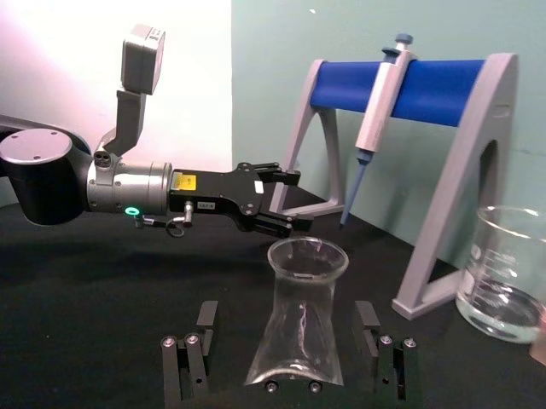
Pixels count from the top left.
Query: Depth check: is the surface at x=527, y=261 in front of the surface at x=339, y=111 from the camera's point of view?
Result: yes
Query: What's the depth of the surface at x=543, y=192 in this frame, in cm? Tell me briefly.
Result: Looks like 37.4 cm.
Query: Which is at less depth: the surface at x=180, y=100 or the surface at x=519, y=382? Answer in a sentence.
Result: The nearer one is the surface at x=519, y=382.
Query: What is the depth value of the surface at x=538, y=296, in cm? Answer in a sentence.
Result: It's 31.6 cm away.
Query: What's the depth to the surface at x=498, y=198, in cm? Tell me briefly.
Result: Estimated at 38.3 cm.
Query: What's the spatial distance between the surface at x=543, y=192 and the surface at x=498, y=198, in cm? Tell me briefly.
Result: Around 4.6 cm, point to point.
